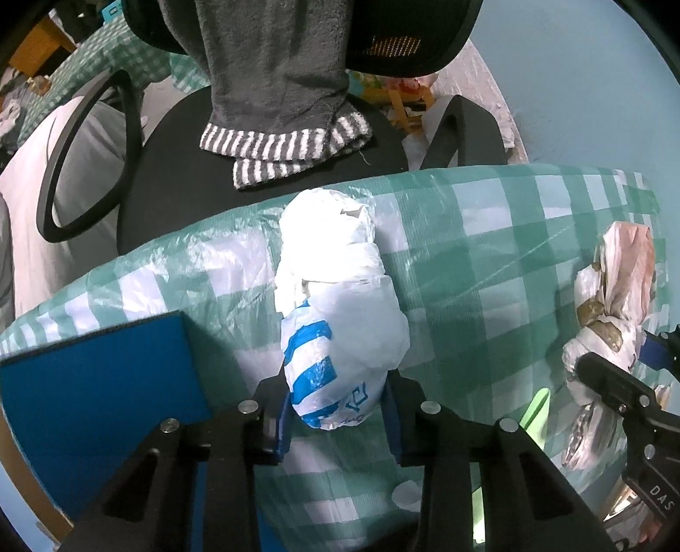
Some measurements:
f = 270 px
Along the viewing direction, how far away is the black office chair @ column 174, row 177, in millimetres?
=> 344 millimetres
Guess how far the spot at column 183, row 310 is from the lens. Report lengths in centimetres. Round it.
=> 13 centimetres
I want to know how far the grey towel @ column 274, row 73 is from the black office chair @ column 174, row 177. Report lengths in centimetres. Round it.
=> 22 centimetres
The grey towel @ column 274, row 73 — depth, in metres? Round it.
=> 0.29 metres
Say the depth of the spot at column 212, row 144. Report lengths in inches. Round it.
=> 13 inches
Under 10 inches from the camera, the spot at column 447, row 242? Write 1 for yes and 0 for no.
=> 1
